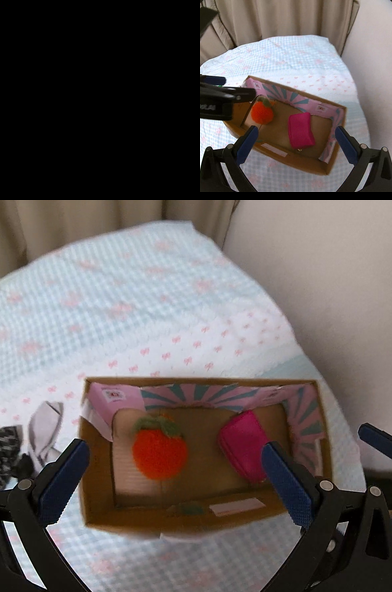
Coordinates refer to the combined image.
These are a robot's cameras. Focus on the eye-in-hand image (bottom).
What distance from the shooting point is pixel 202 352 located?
1.192ft

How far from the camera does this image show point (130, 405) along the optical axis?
28.7 centimetres

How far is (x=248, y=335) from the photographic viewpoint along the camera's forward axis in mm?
393

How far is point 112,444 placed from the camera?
10.92 inches

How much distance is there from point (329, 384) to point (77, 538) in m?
0.714

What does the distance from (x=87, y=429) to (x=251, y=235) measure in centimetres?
71.4

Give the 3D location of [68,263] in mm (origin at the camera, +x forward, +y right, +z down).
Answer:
(346, -302, -318)

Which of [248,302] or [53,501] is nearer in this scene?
[53,501]

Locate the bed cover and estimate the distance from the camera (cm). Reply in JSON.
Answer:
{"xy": [77, 313], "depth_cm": 33.9}

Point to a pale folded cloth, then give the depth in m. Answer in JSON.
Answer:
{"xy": [45, 432], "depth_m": 0.264}

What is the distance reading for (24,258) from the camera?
396 mm

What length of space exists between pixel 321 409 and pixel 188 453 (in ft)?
0.653

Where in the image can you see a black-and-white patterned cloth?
(3,456)

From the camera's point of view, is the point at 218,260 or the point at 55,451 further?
the point at 218,260

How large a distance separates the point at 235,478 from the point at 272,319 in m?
0.346

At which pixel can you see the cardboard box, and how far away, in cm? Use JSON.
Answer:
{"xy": [123, 526], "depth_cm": 17.8}

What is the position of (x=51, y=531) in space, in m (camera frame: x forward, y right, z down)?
(0.215, -0.226, 0.228)

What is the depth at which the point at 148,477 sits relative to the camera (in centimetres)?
24.4

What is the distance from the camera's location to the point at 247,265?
0.605 metres

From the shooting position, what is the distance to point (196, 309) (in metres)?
0.390

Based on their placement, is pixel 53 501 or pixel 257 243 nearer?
pixel 53 501
